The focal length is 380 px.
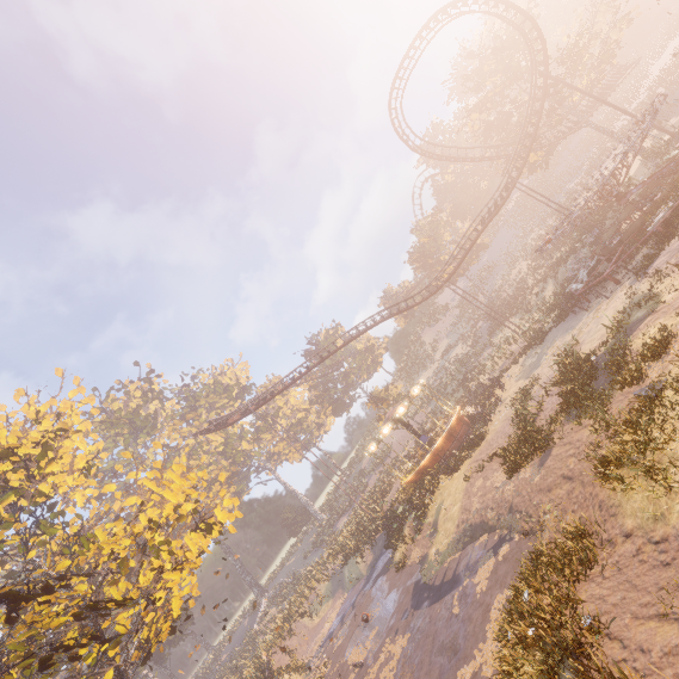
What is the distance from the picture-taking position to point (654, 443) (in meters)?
7.90

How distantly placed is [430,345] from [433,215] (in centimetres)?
2608

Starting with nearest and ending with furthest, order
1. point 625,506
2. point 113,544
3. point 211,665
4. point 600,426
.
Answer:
point 625,506
point 600,426
point 113,544
point 211,665

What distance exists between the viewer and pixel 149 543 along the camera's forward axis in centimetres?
1365

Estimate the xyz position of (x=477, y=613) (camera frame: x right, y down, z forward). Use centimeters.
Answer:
(417, 823, 1163)

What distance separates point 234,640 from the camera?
58066 mm

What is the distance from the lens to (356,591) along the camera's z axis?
28.7 meters

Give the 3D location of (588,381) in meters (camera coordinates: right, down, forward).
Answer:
(9.20, 1.52, 14.05)

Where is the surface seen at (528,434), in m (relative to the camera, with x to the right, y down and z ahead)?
(7.87, 3.96, 15.95)

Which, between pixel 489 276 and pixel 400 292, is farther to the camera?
pixel 400 292

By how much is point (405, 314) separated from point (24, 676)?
7279 centimetres

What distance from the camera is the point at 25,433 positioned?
1799 cm

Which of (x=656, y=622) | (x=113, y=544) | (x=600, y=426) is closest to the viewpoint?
(x=656, y=622)

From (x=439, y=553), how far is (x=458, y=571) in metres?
2.76

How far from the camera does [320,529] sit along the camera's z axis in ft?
191

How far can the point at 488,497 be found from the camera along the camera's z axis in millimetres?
15795

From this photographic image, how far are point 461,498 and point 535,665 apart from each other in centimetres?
1231

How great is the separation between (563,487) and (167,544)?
13578mm

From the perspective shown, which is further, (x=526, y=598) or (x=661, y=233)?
(x=661, y=233)

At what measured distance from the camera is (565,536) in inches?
377

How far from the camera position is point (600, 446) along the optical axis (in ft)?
33.9

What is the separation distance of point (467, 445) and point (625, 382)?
1415cm

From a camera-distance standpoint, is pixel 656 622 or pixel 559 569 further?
pixel 559 569
